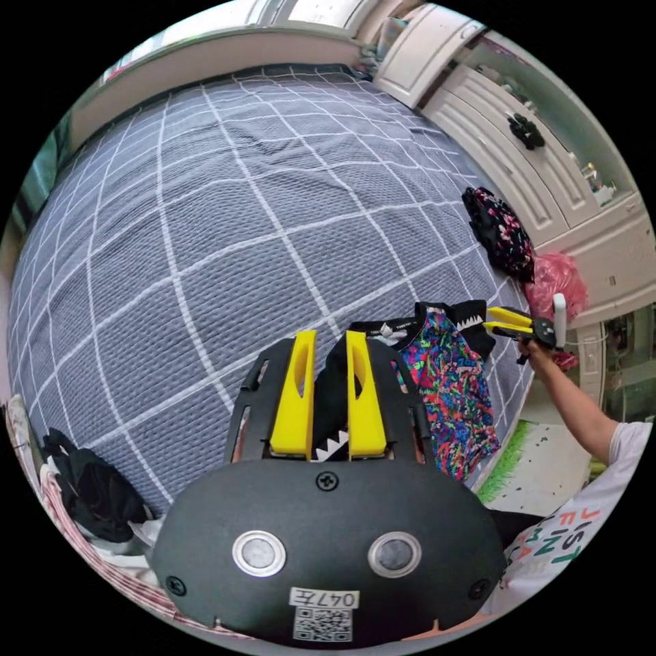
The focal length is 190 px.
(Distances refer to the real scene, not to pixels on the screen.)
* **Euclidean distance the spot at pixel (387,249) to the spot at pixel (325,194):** 15.9cm
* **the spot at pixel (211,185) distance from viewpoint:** 23.9cm
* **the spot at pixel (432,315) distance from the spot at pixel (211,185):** 45.2cm
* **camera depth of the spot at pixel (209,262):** 22.5cm
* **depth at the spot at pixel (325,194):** 31.2cm
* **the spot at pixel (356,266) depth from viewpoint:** 30.2cm
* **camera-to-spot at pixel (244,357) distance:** 22.5cm
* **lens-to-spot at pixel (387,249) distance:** 32.4cm
